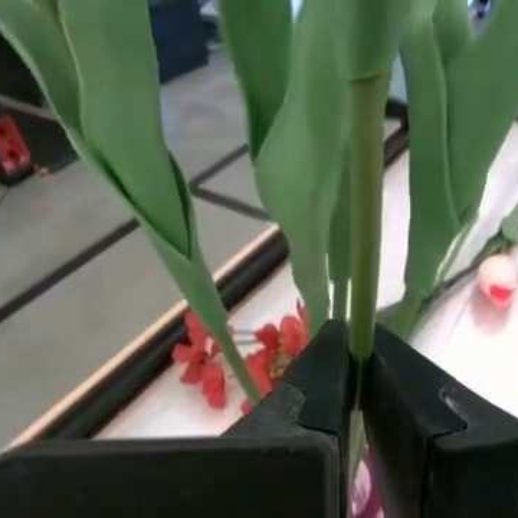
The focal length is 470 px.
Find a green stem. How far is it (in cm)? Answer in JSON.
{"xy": [366, 88], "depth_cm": 7.0}
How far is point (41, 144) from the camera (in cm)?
224.6
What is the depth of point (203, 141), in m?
2.346
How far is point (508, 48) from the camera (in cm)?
8.2
